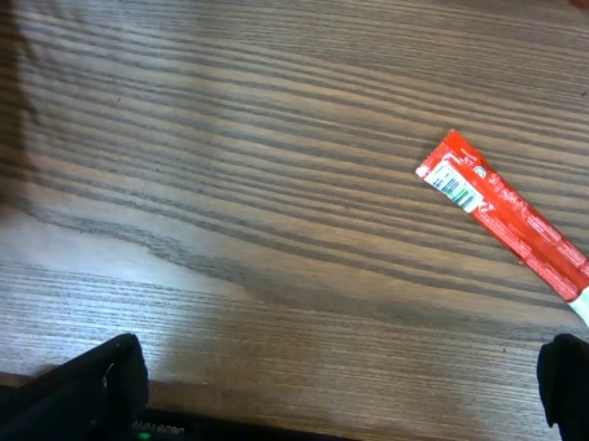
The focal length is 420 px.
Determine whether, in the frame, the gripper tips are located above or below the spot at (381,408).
above
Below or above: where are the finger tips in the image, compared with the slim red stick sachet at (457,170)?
below
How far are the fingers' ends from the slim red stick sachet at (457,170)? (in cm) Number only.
17.2
